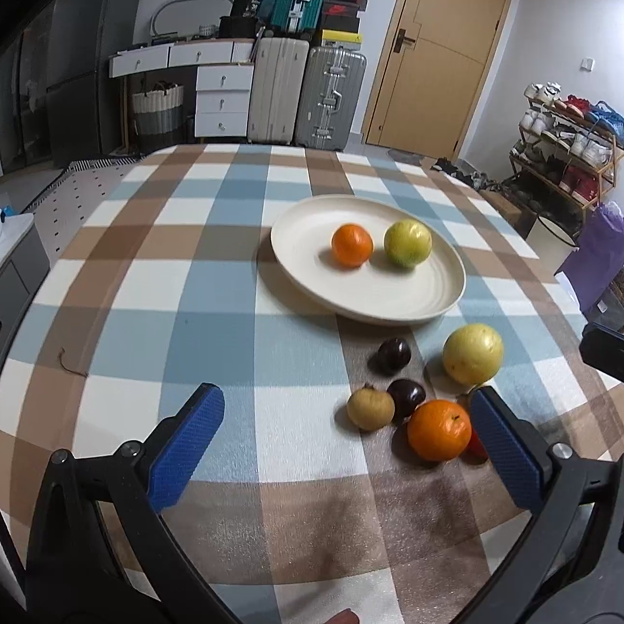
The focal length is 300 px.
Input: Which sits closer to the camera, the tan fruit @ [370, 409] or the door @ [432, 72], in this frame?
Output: The tan fruit is in front.
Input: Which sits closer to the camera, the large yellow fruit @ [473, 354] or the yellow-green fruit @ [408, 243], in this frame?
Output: The large yellow fruit is in front.
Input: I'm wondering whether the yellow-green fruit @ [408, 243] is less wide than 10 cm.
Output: Yes.
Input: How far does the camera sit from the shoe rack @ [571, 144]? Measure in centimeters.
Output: Approximately 122.2 cm.
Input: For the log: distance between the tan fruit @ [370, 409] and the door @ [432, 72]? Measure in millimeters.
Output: Around 3106 mm.
